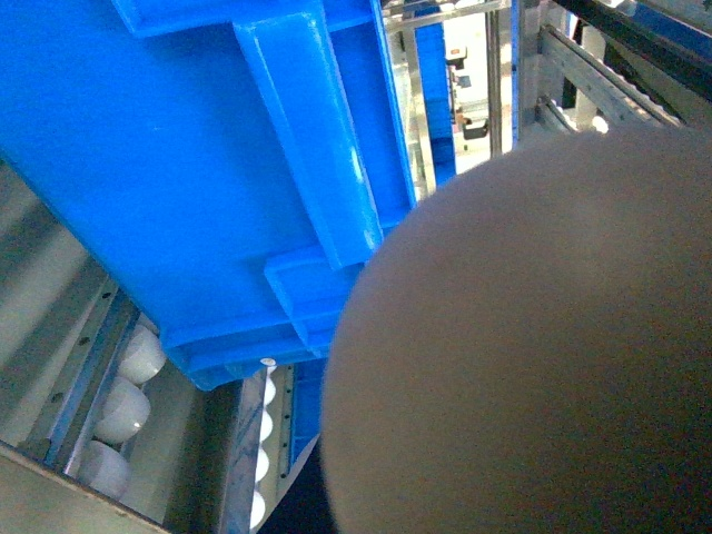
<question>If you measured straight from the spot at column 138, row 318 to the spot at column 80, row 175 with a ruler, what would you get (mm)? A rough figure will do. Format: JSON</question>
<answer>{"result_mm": 100}</answer>
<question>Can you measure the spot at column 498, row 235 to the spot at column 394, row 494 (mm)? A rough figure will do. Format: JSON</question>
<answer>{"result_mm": 39}</answer>
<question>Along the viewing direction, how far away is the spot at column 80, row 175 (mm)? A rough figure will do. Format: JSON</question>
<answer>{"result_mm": 176}</answer>
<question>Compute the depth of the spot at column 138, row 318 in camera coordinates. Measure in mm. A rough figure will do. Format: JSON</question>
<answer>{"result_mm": 252}</answer>
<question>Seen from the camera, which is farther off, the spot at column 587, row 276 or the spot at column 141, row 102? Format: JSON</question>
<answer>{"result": "spot at column 141, row 102"}</answer>
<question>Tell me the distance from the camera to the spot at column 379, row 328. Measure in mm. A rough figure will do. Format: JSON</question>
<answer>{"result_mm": 70}</answer>
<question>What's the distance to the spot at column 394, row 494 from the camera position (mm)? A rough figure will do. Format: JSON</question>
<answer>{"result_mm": 62}</answer>
